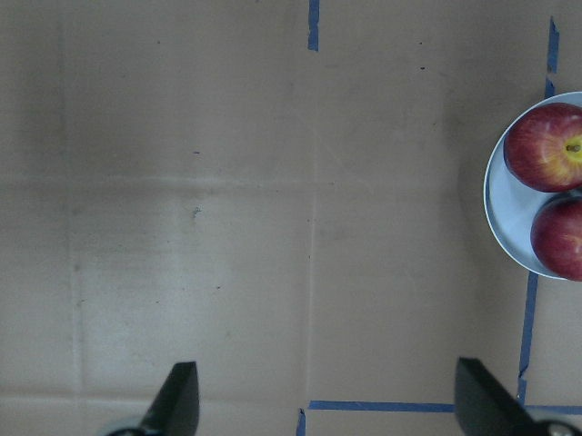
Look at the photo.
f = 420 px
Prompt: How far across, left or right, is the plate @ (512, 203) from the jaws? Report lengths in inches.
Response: Right: 8.0 inches.

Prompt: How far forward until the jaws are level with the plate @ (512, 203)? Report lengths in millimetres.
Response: 268 millimetres.

